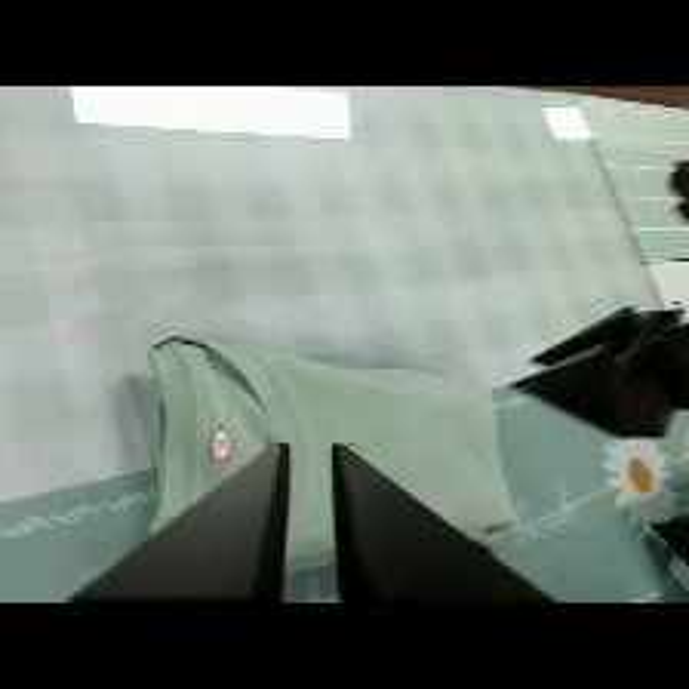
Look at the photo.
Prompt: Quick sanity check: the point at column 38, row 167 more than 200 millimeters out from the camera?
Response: yes

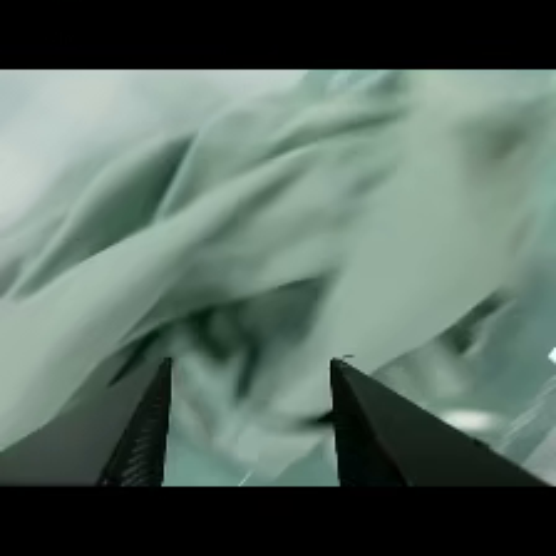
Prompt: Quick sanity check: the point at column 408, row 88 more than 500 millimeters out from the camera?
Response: no

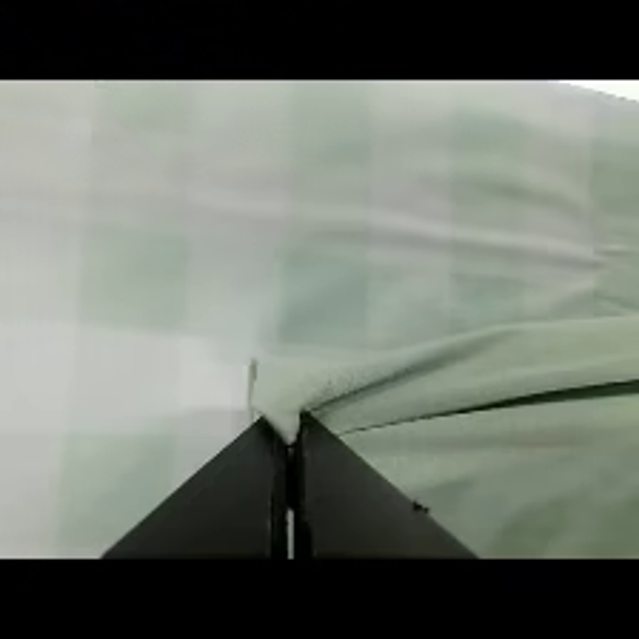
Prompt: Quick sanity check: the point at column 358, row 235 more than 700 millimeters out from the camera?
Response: no

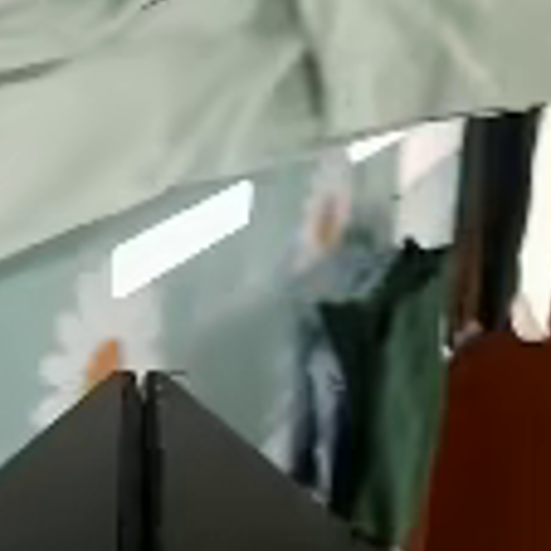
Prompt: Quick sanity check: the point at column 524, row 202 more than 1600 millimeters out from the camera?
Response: no

